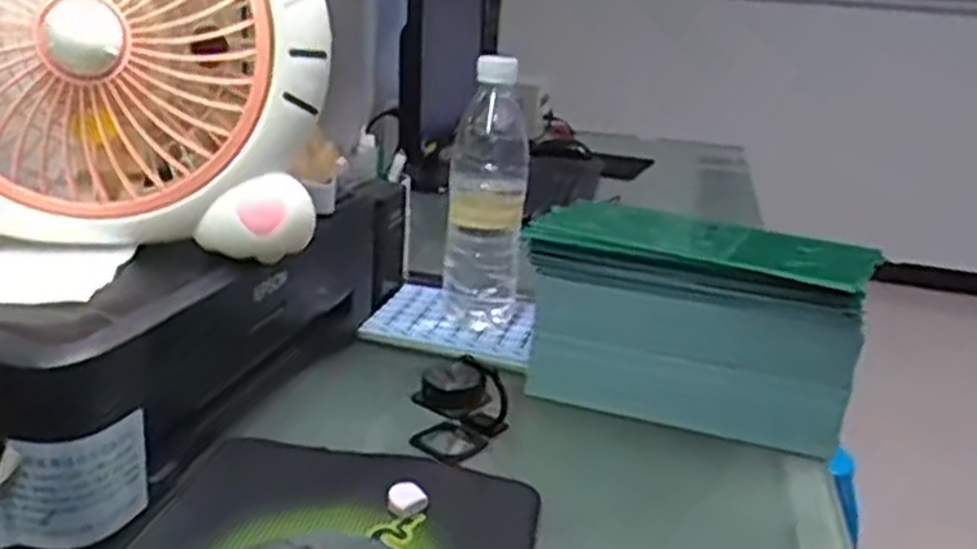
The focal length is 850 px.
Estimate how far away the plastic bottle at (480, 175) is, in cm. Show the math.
Endpoints: (503, 55), (475, 330)
Actual size ≈ 23.5 cm
Apparent size = √((503 - 475)² + (330 - 55)²) = 276 px
Depth = focal length · actual size / apparent size = 850 · 23.5 / 276 = 72.4 cm
